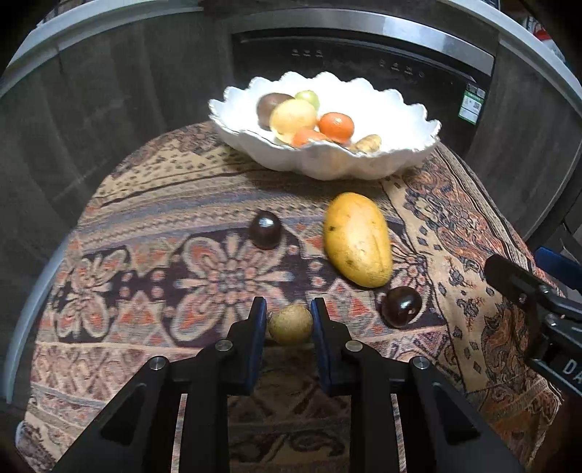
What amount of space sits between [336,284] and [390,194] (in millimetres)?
121

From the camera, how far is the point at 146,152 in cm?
29.3

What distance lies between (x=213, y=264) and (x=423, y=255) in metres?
0.171

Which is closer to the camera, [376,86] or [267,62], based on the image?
[376,86]

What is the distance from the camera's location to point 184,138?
310 mm

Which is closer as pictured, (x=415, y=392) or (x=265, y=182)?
(x=415, y=392)

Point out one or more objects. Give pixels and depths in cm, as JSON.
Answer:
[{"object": "yellow mango", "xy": [358, 241], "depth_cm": 14.3}, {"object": "white scalloped bowl", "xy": [407, 120], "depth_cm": 24.7}, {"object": "small tan round fruit", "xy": [291, 324], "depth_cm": 10.7}]

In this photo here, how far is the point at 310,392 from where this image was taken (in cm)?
11.2

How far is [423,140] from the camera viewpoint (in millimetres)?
200

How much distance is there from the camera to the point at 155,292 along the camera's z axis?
5.91 inches

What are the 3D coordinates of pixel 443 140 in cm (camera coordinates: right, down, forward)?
(34.3, -23.7, 36.5)

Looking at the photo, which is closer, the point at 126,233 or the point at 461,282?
the point at 461,282

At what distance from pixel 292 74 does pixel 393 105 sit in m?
0.177

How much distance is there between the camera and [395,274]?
0.156 meters

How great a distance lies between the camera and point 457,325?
0.411 feet

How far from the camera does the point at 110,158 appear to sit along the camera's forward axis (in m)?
0.304

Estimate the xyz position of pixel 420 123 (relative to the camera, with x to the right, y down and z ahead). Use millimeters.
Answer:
(175, -164, 225)

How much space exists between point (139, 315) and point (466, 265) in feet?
0.909
